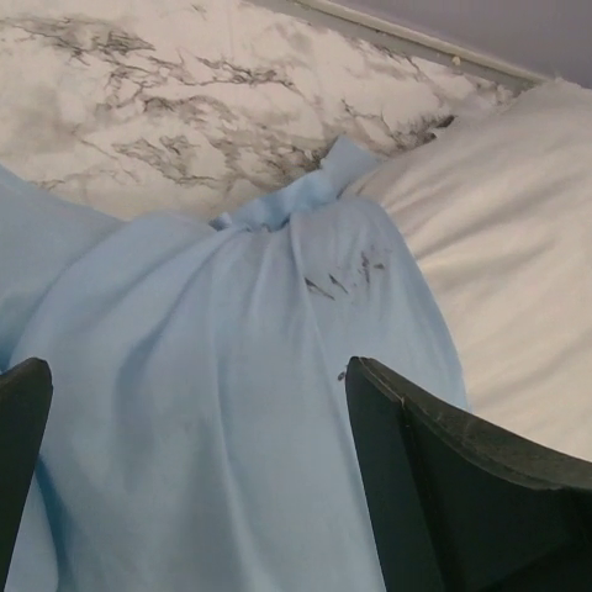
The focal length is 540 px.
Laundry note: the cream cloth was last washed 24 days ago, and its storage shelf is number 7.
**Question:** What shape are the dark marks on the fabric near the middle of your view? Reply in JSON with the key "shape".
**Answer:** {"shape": "short, thin streaks"}

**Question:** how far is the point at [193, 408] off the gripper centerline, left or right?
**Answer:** 7 millimetres left

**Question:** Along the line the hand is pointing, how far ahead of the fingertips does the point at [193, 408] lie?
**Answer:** 32 millimetres

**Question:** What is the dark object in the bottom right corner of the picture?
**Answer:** A gripper finger

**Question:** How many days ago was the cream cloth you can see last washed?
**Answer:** 24 days ago

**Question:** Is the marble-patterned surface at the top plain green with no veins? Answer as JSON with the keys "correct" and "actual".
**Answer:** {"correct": false, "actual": "it is whitish with dark veins"}

